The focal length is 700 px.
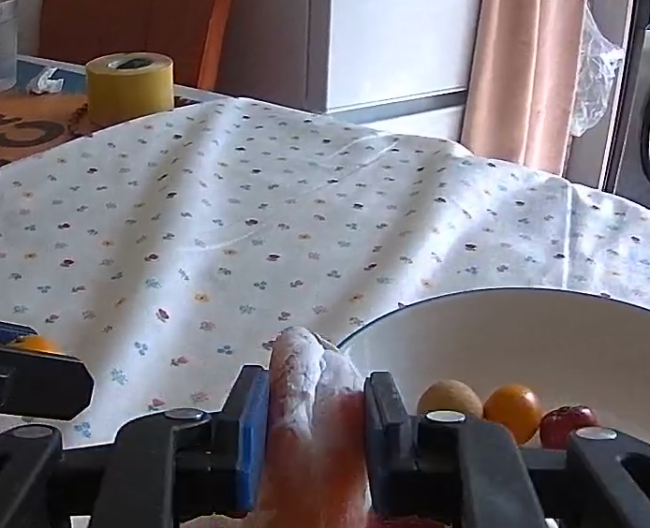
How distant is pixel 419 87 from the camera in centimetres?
121.0

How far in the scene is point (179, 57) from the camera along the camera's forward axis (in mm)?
1130

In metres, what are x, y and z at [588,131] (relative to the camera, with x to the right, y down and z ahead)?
(0.614, -0.302, 1.524)

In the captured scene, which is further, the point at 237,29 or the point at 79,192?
the point at 237,29

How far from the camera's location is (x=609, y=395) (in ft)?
0.936

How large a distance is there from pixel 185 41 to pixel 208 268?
2.727 feet

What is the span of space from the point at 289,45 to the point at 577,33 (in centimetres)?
57.8

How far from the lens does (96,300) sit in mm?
353

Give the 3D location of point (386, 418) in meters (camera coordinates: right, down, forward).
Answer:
(0.010, 0.025, 0.109)

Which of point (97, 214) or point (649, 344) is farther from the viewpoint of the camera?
point (97, 214)

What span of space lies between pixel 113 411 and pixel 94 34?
3.729 ft

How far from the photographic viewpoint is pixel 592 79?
4.536ft

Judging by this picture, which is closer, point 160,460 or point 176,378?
point 160,460

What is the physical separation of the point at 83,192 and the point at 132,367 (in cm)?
20.1

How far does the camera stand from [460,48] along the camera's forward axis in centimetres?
122.7

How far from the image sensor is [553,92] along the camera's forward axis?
1.299m

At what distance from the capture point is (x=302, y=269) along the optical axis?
397 millimetres

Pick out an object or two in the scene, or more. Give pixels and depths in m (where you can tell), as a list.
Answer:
- small orange fruit (514, 409)
- tan round fruit (449, 402)
- yellow tape roll (128, 86): 0.577 m
- orange mat (21, 133): 0.579 m
- pale pink-orange wrapped fruit (313, 442): 0.120 m
